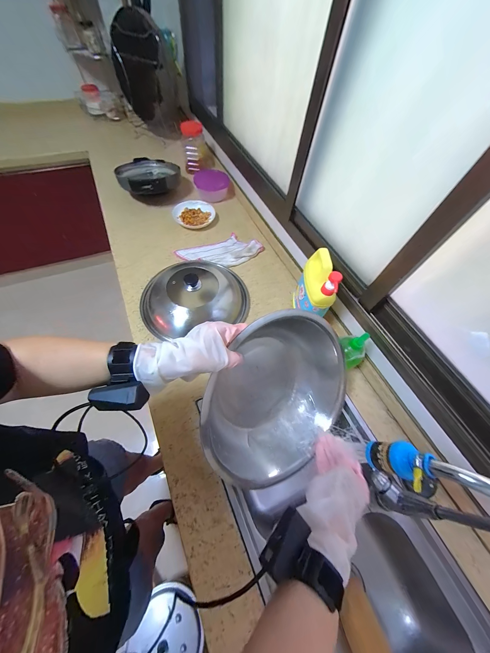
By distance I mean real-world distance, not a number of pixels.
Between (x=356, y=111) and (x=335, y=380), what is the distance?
2.180ft

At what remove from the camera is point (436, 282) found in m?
0.50

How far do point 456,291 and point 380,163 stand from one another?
423 mm

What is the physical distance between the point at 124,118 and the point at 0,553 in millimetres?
2034

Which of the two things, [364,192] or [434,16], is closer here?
[434,16]

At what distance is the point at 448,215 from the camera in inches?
14.90

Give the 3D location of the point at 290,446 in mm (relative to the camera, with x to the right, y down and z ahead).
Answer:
(109, 287, 532)

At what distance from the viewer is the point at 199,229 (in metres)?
0.92

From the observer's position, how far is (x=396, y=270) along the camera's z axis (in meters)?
0.50

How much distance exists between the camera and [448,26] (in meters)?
0.45

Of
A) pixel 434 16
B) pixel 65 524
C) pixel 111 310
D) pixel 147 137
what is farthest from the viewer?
pixel 111 310

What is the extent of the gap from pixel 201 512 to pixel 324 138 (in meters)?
0.95

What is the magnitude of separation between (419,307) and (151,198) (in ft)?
3.53

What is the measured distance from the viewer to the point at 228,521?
18.69 inches

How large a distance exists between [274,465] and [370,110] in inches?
34.86

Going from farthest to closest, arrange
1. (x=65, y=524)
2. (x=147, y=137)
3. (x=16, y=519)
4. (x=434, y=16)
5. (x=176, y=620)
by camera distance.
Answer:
(x=147, y=137), (x=176, y=620), (x=434, y=16), (x=65, y=524), (x=16, y=519)

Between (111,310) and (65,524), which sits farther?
(111,310)

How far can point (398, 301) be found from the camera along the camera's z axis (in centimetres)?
55.6

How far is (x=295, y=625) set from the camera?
0.762 feet

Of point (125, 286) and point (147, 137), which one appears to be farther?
point (147, 137)

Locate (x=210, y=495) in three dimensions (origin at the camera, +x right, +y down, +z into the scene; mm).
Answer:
(-77, 375, 494)

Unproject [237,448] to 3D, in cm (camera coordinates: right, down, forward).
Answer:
(-1.6, 27.1, 49.5)

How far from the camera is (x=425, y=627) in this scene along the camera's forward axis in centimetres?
51.3
